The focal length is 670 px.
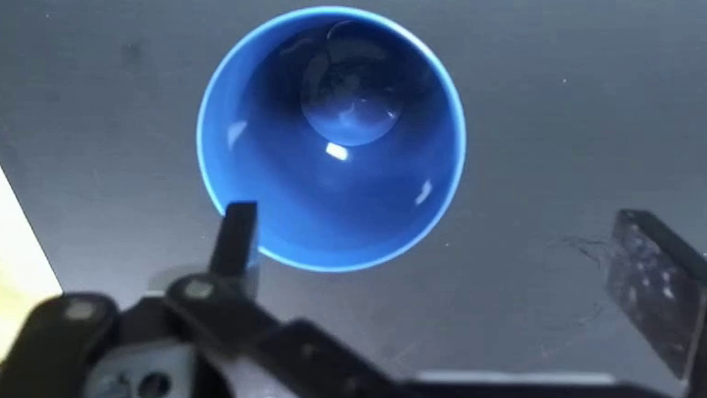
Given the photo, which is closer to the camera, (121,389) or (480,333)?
(121,389)

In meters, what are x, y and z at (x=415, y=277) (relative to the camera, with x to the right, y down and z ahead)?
(0.037, 0.048, 0.418)

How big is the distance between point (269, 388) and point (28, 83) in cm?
37.6

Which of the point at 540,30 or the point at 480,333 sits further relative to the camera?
the point at 480,333

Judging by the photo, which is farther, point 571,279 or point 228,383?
point 571,279

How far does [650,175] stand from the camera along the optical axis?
39.4cm

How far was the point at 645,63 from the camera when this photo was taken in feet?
1.24

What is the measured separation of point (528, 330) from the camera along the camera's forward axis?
0.42m

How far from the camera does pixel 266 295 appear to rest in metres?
0.43

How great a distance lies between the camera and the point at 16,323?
131.2 cm

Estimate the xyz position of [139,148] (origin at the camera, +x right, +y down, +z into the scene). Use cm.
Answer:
(-13.3, -3.1, 40.6)

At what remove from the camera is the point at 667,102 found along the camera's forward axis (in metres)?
0.38

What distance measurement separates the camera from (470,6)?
14.68 inches

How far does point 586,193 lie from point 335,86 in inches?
6.30

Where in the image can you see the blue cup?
[346,197]

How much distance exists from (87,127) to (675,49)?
344 mm

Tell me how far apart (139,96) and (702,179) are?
331 millimetres

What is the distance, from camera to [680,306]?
13.7 centimetres
